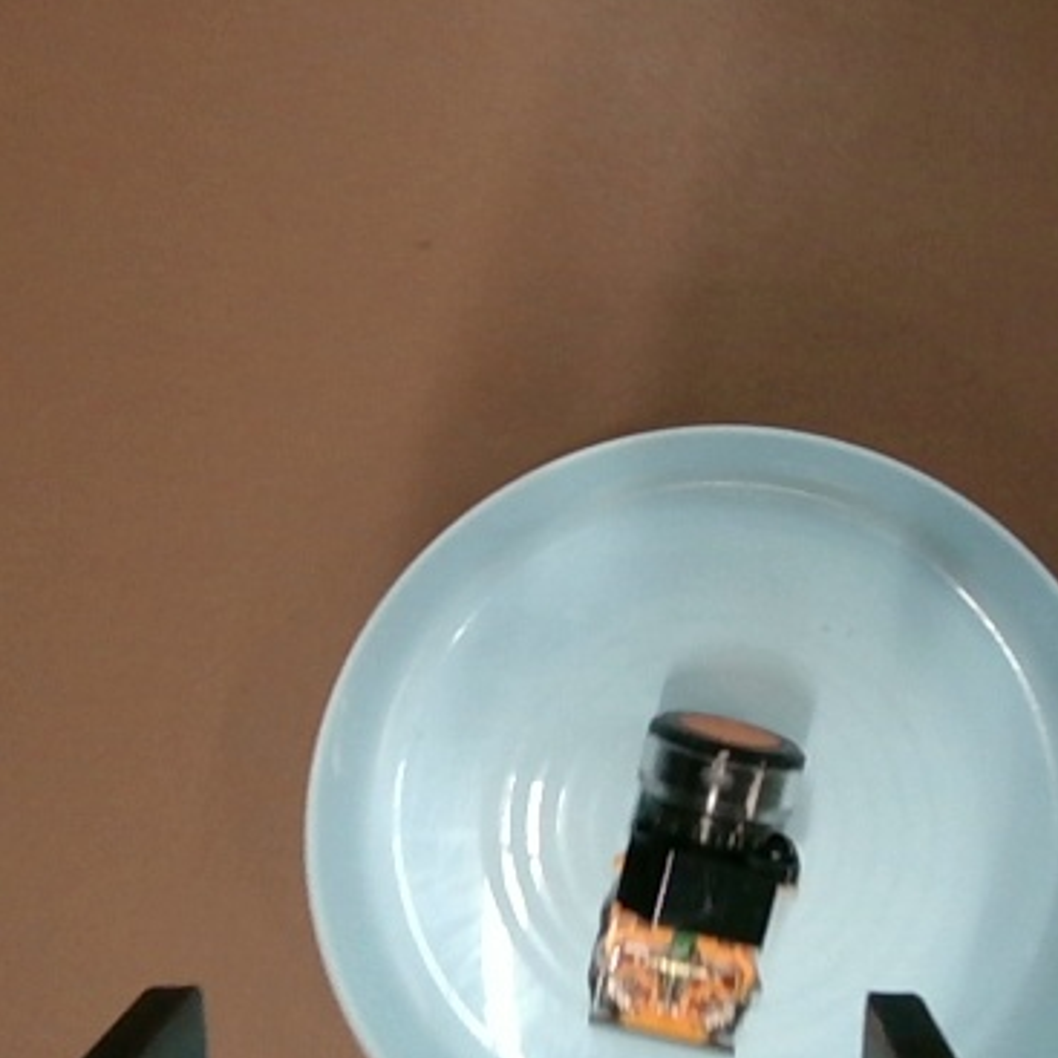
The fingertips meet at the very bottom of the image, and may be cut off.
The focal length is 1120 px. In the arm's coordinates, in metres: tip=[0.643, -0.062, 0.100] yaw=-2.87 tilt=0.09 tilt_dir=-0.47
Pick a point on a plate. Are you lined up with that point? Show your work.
Plate: pixel (791, 583)
Where the gripper would land: (591, 886)
Offset right in the picture ~ 0.047 m
Offset up in the picture ~ 0.070 m
Picture right, in the arm's axes = (cos(yaw), sin(yaw)) = (cos(-2.87), sin(-2.87)) = (-0.963, -0.268)
Picture up, in the arm's axes = (-sin(yaw), cos(yaw)) = (0.268, -0.963)
Move = offset right * picture right + offset up * picture up = 0.047 * (-0.963, -0.268) + 0.070 * (0.268, -0.963) = (-0.027, -0.080) m
New position = tip + move = (0.643, -0.062) + (-0.027, -0.080) = (0.616, -0.142) m
Length of the move = sqrt((-0.027)**2 + (-0.080)**2) = 0.084 m
Lined up (within 0.02 m)? 0.084 >= 0.02, so no
